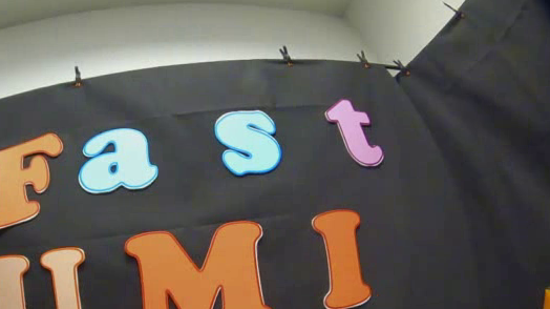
what is distance of point (168, 224) to the camera
No need to be exact. -> 83 centimetres or so.
What's the camera depth reading for point (359, 111)? No need to be exact. -> 125 centimetres, roughly.
I want to know how far point (378, 96) is from point (359, 111). No need to be exact. -> Somewhere around 19 centimetres.
